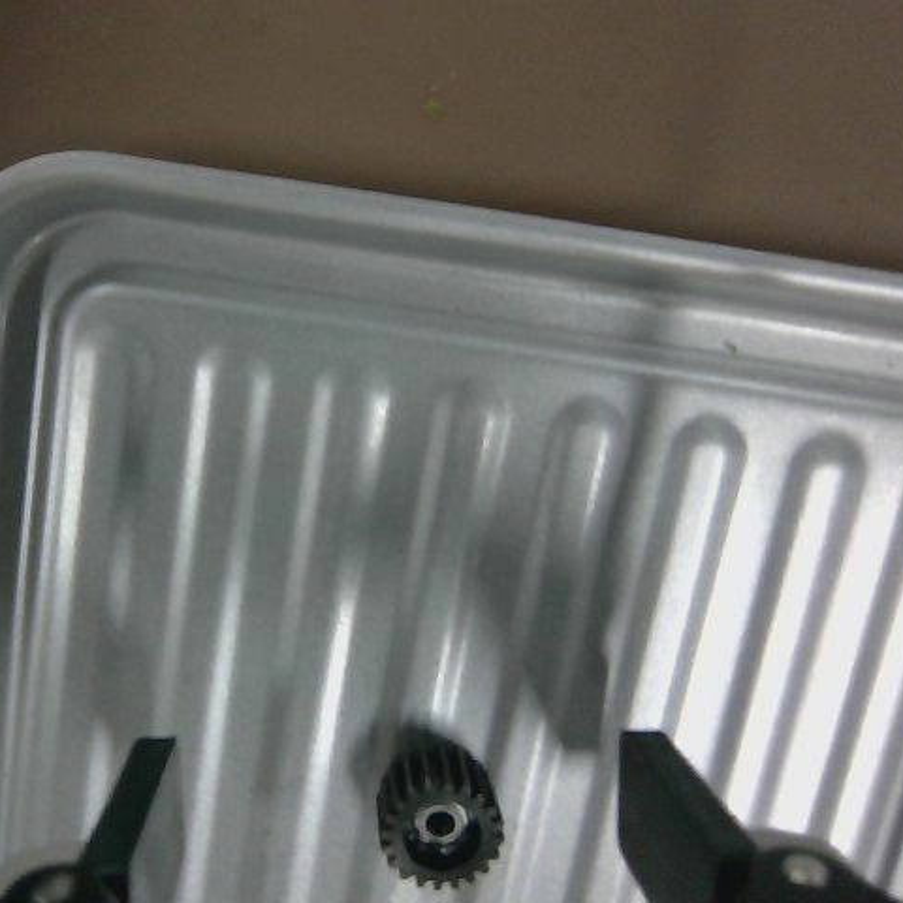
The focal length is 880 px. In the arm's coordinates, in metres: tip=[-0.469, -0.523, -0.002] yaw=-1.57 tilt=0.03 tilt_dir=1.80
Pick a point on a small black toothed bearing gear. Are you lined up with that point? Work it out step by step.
Small black toothed bearing gear: pixel (437, 807)
Where the gripper would land: (395, 766)
Offset right in the image ≈ 0.007 m
Offset up in the image ≈ -0.002 m
Image right, in the arm's axes = (cos(yaw), sin(yaw)) = (cos(-1.57), sin(-1.57)) = (0.001, -1.000)
Image up, in the arm's axes = (-sin(yaw), cos(yaw)) = (1.000, 0.001)
Move = offset right * image right + offset up * image up = 0.007 * (0.001, -1.000) + (-0.002) * (1.000, 0.001) = (-0.002, -0.007) m
New position = tip + move = (-0.469, -0.523) + (-0.002, -0.007) = (-0.471, -0.530) m
Length of the move = sqrt((-0.002)^2 + (-0.007)^2) = 0.007 m
Lined up (within 0.02 m)? 0.007 < 0.02, so yes
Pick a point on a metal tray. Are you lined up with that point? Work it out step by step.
Metal tray: pixel (286, 471)
Where the gripper would land: (395, 766)
Offset right in the image ≈ -0.018 m
Offset up in the image ≈ 0.055 m
Image right, in the arm's axes = (cos(yaw), sin(yaw)) = (cos(-1.57), sin(-1.57)) = (0.001, -1.000)
Image up, in the arm's axes = (-sin(yaw), cos(yaw)) = (1.000, 0.001)
Move = offset right * image right + offset up * image up = -0.018 * (0.001, -1.000) + 0.055 * (1.000, 0.001) = (0.055, 0.018) m
New position = tip + move = (-0.469, -0.523) + (0.055, 0.018) = (-0.414, -0.505) m
Length of the move = sqrt(0.055^2 + 0.018^2) = 0.058 m
Lined up (within 0.02 m)? 0.058 >= 0.02, so no
